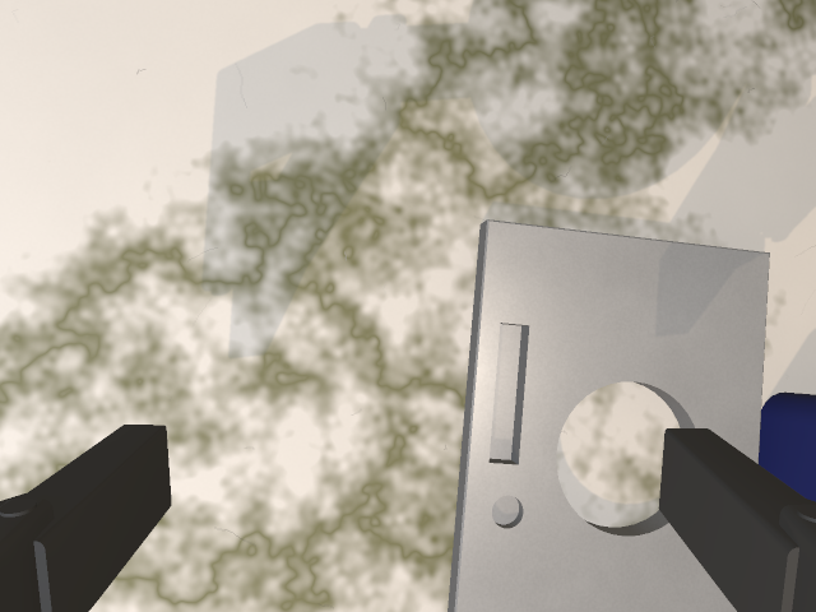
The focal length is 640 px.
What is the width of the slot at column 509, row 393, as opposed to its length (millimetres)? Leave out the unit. 8
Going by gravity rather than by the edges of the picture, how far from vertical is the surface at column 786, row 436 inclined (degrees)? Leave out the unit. 0
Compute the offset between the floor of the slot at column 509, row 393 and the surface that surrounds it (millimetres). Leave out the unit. 7
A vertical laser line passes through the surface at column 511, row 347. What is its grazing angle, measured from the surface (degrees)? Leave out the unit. 90
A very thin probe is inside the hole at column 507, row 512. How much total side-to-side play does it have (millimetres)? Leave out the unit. 9
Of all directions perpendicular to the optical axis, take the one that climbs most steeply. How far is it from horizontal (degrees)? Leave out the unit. 8
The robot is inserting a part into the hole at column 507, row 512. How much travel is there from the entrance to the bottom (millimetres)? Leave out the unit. 4
